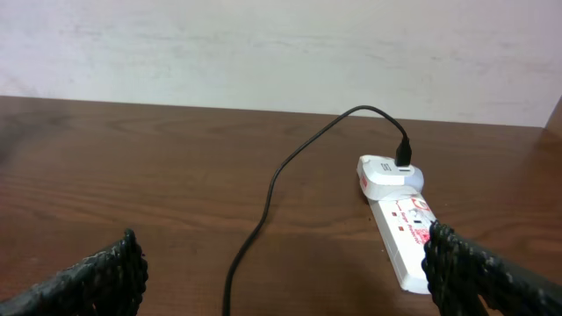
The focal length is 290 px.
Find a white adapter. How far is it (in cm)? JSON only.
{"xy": [391, 183], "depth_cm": 33.1}
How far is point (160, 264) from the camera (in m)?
0.28
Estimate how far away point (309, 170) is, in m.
0.43
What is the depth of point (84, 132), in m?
0.50
